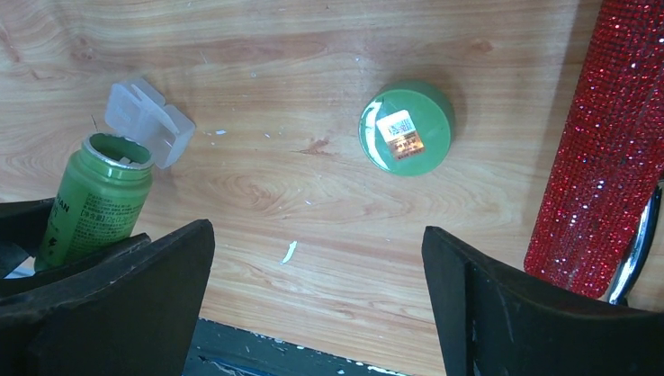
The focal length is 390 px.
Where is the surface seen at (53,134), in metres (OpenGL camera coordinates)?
(-0.256, 0.049, -0.352)

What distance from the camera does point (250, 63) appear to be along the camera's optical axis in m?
0.236

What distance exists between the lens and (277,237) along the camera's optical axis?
0.990ft

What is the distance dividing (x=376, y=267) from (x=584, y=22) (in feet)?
0.617

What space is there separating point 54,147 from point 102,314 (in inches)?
14.13

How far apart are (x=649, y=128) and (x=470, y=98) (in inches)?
3.00

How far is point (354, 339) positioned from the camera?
1.076 feet

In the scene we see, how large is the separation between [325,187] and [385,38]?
10.4 centimetres

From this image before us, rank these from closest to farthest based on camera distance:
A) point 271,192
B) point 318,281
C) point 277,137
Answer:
point 277,137 < point 271,192 < point 318,281

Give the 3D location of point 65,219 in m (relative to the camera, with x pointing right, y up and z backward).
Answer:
(-0.165, -0.020, -0.237)

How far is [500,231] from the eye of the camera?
0.744ft

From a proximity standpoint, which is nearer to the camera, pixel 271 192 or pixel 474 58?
pixel 474 58

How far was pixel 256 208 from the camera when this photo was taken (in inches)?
11.65

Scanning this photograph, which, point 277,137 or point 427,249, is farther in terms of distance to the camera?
point 277,137

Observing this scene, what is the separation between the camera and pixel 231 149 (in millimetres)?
277

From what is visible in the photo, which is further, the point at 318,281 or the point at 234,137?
the point at 318,281

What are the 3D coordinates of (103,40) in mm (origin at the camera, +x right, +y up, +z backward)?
(-164, 106, -273)

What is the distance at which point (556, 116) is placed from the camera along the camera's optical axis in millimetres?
185

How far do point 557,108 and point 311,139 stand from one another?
0.448ft

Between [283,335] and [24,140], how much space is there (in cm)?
31.7

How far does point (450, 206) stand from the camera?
0.759 ft

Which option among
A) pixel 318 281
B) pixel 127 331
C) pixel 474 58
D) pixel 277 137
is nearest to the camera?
pixel 127 331

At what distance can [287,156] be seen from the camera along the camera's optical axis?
0.855 ft
